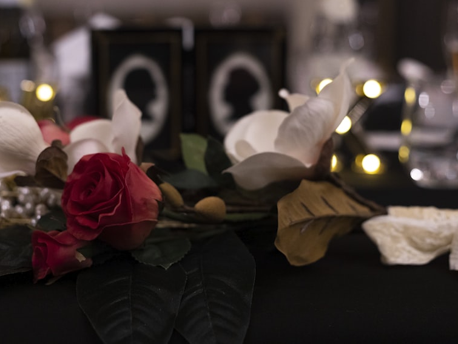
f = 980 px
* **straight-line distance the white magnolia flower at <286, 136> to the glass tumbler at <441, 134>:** 46 centimetres.
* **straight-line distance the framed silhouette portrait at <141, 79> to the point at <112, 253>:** 60 centimetres.
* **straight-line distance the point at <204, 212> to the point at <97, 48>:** 59 centimetres.
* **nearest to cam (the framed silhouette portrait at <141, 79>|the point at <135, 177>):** The point at <135, 177>.
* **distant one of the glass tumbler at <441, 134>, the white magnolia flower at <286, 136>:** The glass tumbler.
